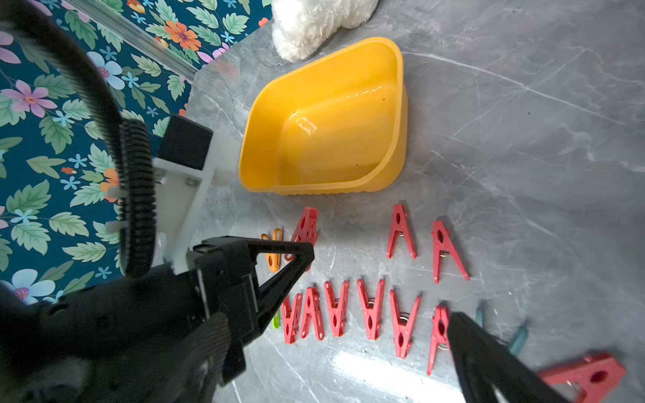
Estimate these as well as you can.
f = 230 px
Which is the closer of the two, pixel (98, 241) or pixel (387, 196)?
Pretty sure it's pixel (387, 196).
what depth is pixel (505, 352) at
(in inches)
I'd say 2.7 inches.
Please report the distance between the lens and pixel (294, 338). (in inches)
Around 11.4 inches.
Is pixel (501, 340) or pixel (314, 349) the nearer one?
Pixel (501, 340) is in front.
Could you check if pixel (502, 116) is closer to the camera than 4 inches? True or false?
False.
